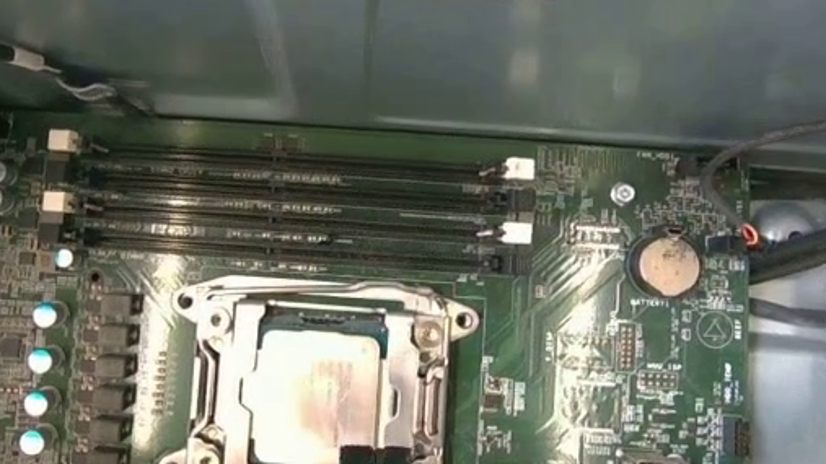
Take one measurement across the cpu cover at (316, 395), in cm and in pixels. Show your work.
Real size ≈ 8.1 cm
Opposite edges: (194, 388), (443, 404)
Size in pixels = √((443 - 194)² + (404 - 388)²) = 250 px
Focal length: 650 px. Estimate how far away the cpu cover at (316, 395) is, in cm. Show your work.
Distance = focal length × real size / size in pixels = 650 × 8.1 / 250 = 21.1 cm
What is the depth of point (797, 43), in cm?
13.4
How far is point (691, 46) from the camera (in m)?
0.140
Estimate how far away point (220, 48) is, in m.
0.164
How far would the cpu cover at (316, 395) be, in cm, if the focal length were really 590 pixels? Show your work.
Distance = focal length × real size / size in pixels = 590 × 8.1 / 250 = 19.1 cm
